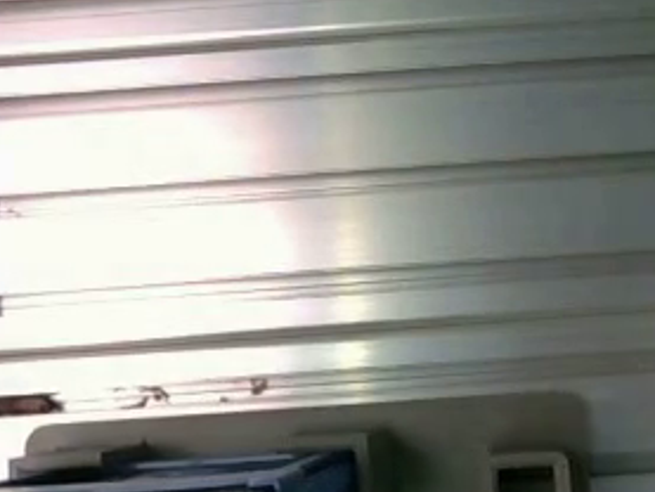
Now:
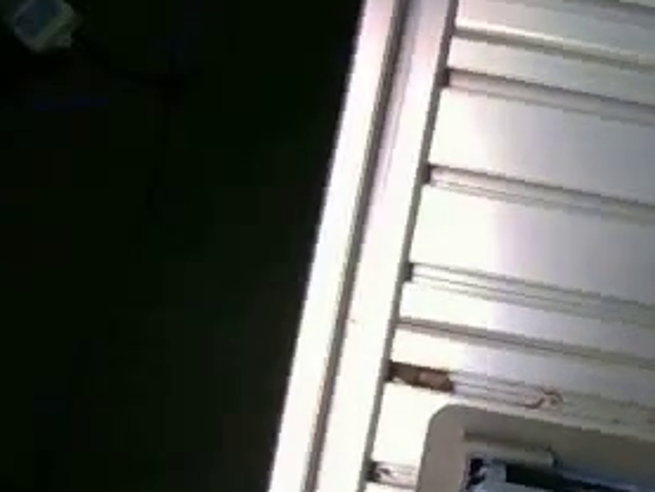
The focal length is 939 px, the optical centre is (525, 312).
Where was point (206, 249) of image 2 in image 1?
hidden
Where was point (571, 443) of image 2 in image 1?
[170, 432]
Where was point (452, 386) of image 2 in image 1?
[53, 407]
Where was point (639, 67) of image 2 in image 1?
[157, 51]
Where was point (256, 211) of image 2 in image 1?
hidden
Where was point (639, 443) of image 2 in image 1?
[239, 415]
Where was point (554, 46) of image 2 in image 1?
[70, 52]
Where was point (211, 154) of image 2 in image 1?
hidden
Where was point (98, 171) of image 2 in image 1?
out of view
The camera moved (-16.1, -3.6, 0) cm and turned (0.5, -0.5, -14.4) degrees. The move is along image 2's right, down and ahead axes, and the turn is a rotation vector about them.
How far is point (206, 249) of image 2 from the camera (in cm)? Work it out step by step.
Same point in image 1: hidden, so can't triangulate
Depth ≈ 119.3 cm
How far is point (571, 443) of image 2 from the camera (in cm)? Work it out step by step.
Same point in image 1: (170, 432)
Lens distortion: small
With the camera's turn undone = (170, 432) rotated by (-0.5, 0.5, 14.4) degrees = (159, 349)
Parallax in x = 159 − 571 = -412 px
Pixels from centre = 159 − 525 = -366 px
Depth = (focal length × move right − pixels from centre × move ahead) / parallax = (939 × (-16.1) − (-366) × 0) / (-412) = (-15117.9 − 0) / (-412) = -15117.9 / (-412) = 36.7 cm
